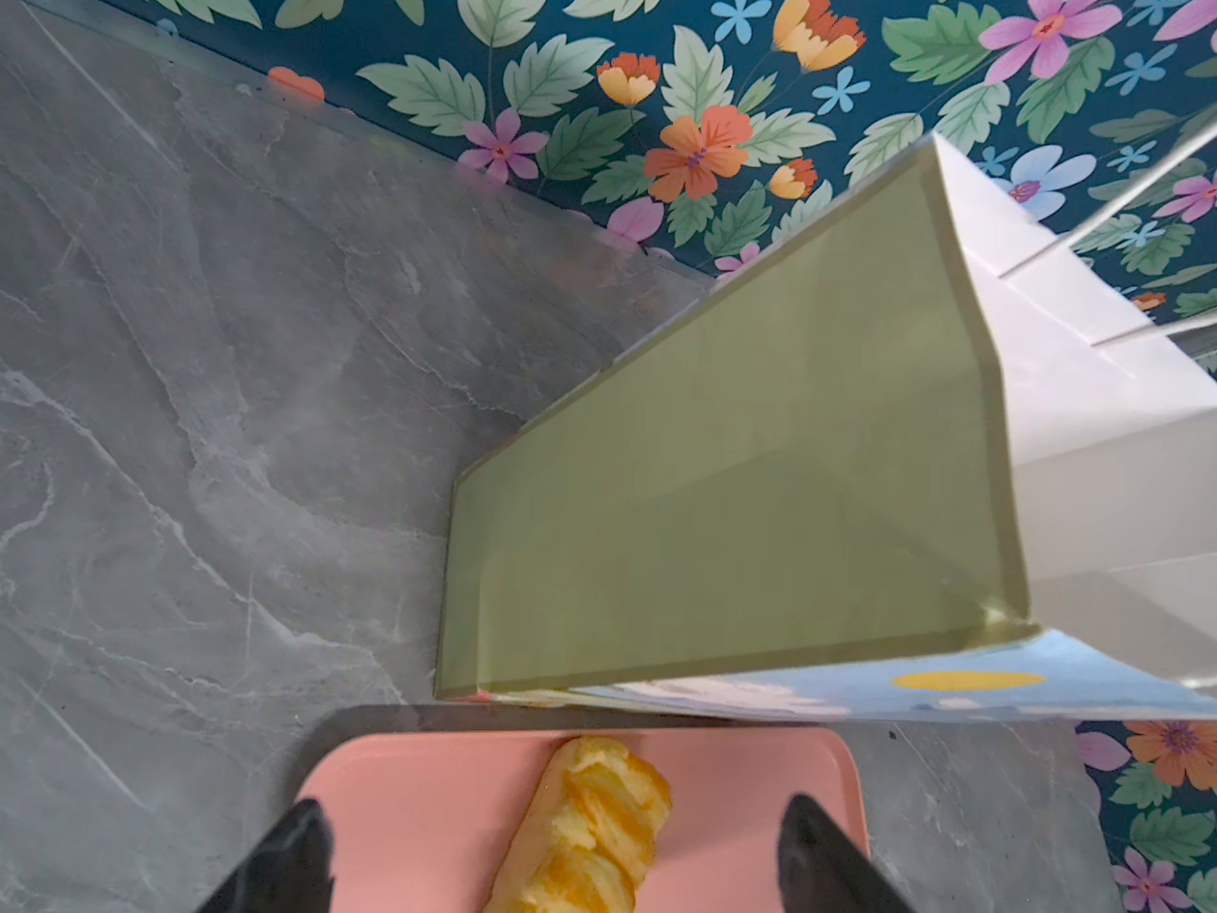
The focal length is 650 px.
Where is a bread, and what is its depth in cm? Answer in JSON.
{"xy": [582, 850], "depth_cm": 29.5}
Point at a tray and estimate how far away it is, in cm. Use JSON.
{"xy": [420, 798], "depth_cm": 30.0}
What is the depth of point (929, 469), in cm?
13.3
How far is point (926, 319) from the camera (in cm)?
14.1
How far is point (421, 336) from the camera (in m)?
0.377
